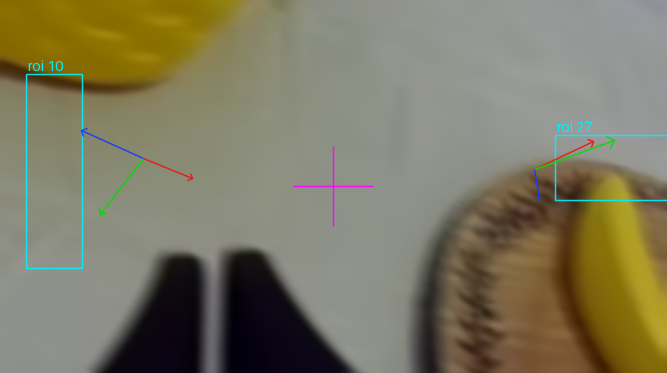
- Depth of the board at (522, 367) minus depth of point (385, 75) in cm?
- Around -12cm, I think.
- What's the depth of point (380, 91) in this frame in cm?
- 51cm.
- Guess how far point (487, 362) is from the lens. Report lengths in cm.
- It's about 39cm away.
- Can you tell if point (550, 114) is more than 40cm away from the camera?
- Yes
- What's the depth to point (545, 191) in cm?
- 48cm, roughly.
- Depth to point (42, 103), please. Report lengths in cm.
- I'd estimate 39cm.
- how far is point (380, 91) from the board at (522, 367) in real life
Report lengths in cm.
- Estimated: 18cm.
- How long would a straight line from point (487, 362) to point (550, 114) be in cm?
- Straight line: 22cm.
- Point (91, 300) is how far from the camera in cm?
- Point (91, 300) sits about 33cm away.
